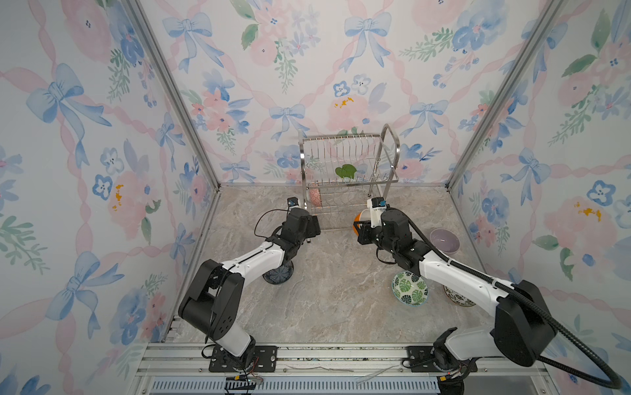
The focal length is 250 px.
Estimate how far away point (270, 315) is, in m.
0.84
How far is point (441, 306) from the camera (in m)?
0.86
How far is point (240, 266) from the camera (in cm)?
51.2
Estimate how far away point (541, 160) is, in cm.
77.6
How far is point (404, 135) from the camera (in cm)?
106.3
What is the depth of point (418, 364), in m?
0.74
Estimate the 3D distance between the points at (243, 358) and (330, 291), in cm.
35.7
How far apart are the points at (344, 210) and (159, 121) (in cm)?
79.6
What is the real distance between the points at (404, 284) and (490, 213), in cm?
46.7
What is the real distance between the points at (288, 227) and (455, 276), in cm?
42.9
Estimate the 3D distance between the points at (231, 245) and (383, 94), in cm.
84.6
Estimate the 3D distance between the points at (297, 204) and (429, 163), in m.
0.72
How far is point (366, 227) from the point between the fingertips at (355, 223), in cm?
10.8
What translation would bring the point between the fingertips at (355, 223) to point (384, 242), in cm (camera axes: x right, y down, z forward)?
6.1, 4.6, -14.9
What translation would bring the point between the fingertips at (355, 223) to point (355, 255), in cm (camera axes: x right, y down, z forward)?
2.2, 13.7, 14.1
